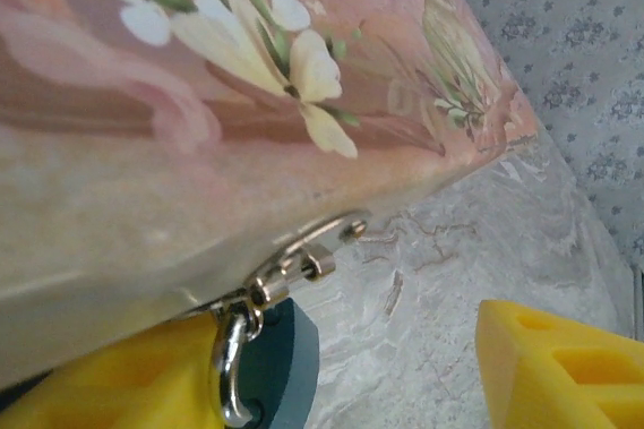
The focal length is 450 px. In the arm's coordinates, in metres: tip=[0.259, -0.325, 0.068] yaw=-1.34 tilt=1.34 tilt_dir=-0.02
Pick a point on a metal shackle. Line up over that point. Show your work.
Metal shackle: at (228, 375)
Where the gripper would land: (223, 383)
Gap right in the image ≈ -0.026 m
Gap up in the image ≈ -0.015 m
Image right, in the arm's axes = (cos(yaw), sin(yaw)) = (cos(-1.34), sin(-1.34)) = (0.229, -0.973)
Image up, in the arm's axes = (-sin(yaw), cos(yaw)) = (0.973, 0.229)
Move = gap right · image right + gap up · image up = -0.026 · (0.229, -0.973) + (-0.015) · (0.973, 0.229) = (-0.021, 0.022) m
New position = tip + move = (0.259, -0.325) + (-0.021, 0.022) = (0.238, -0.303) m
Length of the move = √((-0.021)² + 0.022²) = 0.030 m
Lined up already (within 0.02 m)? 0.030 ≥ 0.02, so no
